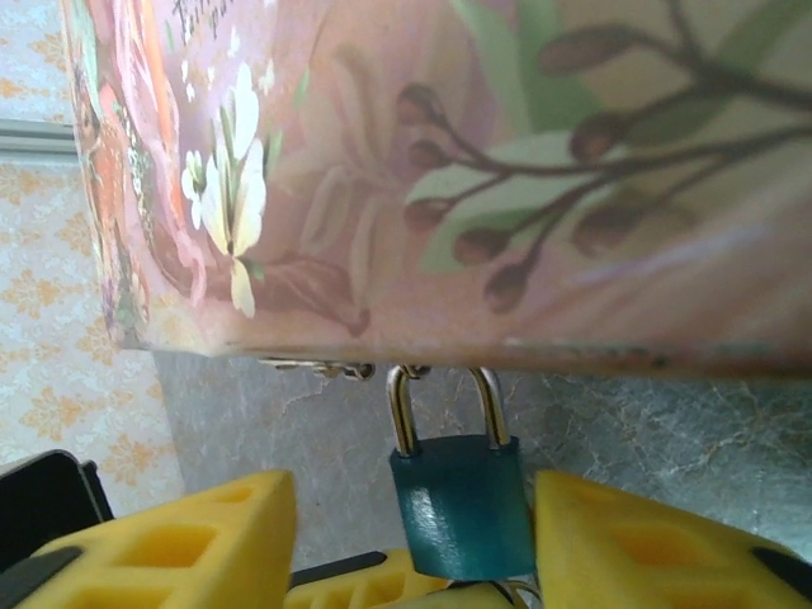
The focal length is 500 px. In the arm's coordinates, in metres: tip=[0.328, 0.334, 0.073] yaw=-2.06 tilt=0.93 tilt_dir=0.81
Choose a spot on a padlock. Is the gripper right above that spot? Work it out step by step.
Padlock: at (458, 482)
Where the gripper would land: (426, 481)
Offset right in the picture ≈ 0.004 m
Offset up in the picture ≈ 0.000 m
Picture right, in the arm's axes = (cos(yaw), sin(yaw)) = (cos(-2.06), sin(-2.06)) = (-0.470, -0.883)
Picture up, in the arm's axes = (-sin(yaw), cos(yaw)) = (0.883, -0.470)
Move = offset right × picture right + offset up × picture up = 0.004 × (-0.470, -0.883) + 0.000 × (0.883, -0.470) = (-0.002, -0.004) m
New position = tip + move = (0.328, 0.334) + (-0.002, -0.004) = (0.326, 0.330) m
Distance to move = √((-0.002)² + (-0.004)²) = 0.004 m
Lined up (within 0.02 m)? 0.004 < 0.02, so yes
